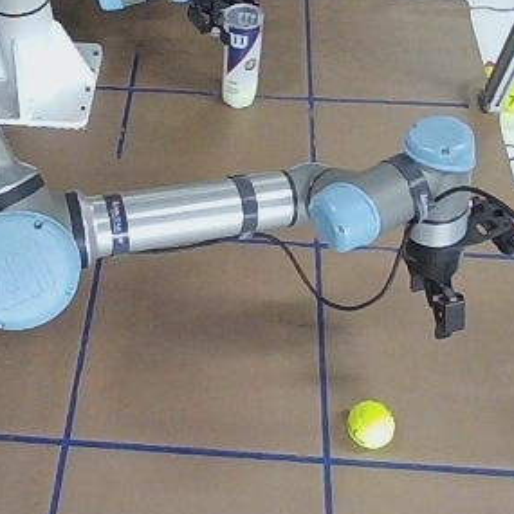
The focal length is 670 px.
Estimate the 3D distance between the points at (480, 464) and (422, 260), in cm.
37.4
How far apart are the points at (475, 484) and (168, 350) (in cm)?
50.7
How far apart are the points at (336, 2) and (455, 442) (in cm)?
112.9
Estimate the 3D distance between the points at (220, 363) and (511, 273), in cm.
55.6
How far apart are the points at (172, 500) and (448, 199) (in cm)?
57.0
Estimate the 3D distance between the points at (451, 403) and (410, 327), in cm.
14.2
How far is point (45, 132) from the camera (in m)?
1.398
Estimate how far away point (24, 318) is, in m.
0.625
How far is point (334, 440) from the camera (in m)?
1.023
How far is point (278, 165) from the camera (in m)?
1.350
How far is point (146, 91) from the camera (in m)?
1.477
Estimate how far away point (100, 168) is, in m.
1.351
